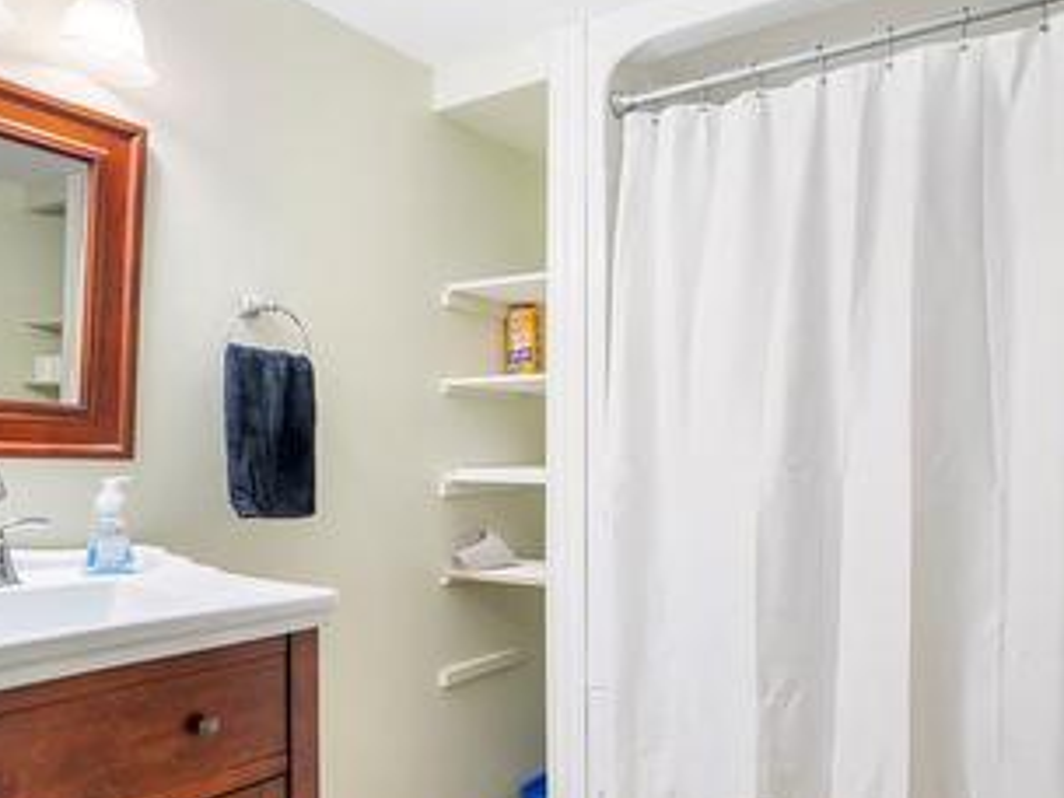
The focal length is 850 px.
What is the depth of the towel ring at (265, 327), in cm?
178.0
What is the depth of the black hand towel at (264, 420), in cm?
172.0
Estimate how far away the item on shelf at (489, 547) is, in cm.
236.9
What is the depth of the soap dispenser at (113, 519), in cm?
144.9
